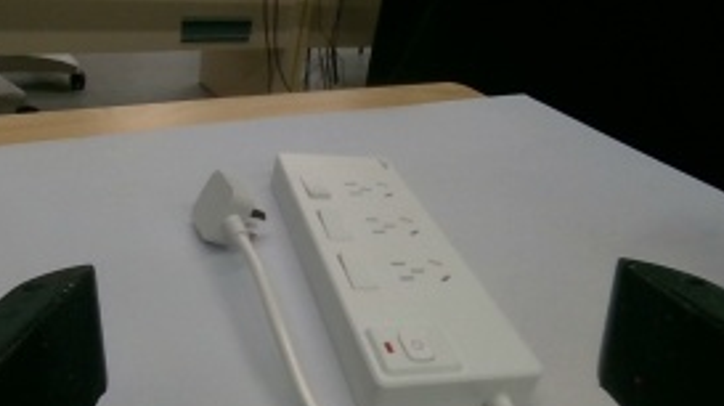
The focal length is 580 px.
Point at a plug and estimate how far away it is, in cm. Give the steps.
Position in the image: (224, 203)
Edge pixels: (197, 228), (245, 190)
Span in pixels = sqrt((245 - 197)^2 + (228 - 190)^2) = 61 px
Physical span: about 3.8 cm
Distance = focal length * physical span / span in pixels = 580 * 3.8 / 61 = 36.1 cm
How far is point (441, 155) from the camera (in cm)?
51.4
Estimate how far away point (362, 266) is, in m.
0.310
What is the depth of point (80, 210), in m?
0.351
